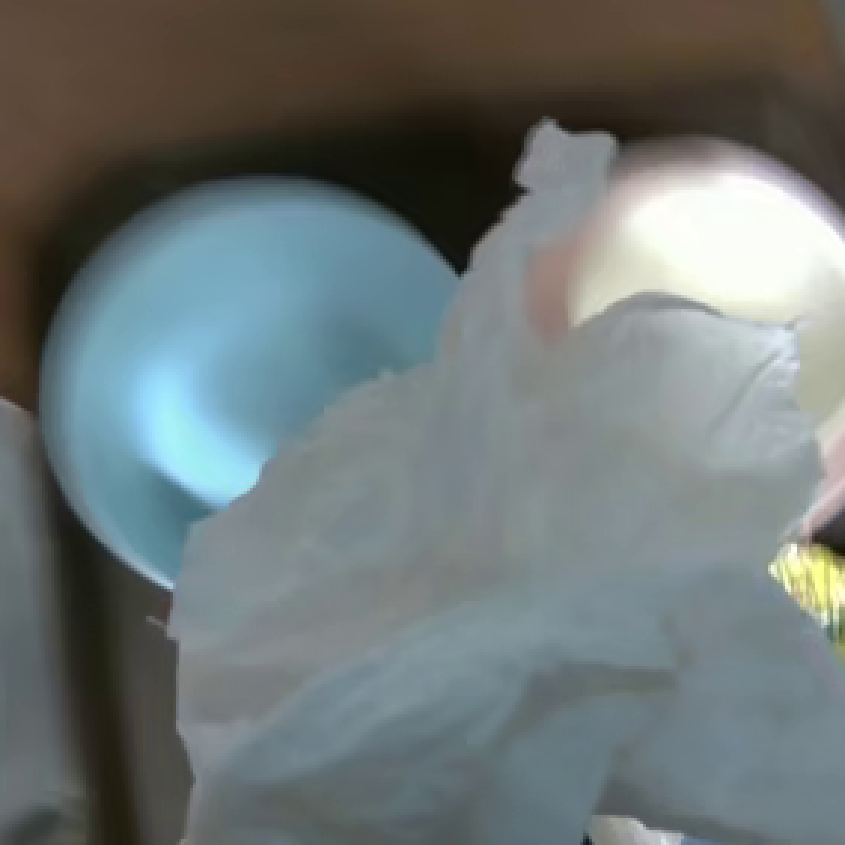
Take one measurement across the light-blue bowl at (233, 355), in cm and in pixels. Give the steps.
Real size ≈ 11.5 cm
Edges: (61, 481), (371, 203)
Size in pixels = √((371 - 61)² + (481 - 203)²) = 416 px
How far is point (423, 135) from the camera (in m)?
0.341
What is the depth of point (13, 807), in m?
0.278
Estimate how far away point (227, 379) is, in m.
0.310
